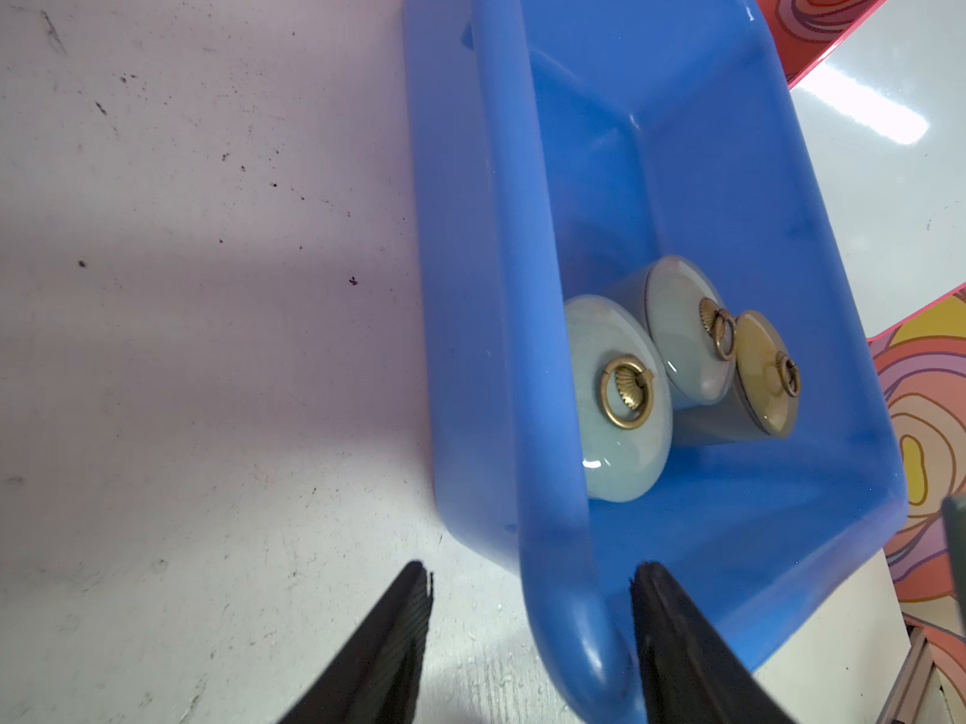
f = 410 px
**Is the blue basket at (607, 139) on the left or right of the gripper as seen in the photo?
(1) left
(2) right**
2

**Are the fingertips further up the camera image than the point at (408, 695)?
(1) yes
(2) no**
1

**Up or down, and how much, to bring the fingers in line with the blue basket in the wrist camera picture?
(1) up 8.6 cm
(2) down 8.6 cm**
1

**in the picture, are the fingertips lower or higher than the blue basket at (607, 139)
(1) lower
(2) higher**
1

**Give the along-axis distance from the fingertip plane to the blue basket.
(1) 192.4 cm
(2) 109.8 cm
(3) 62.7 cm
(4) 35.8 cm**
4

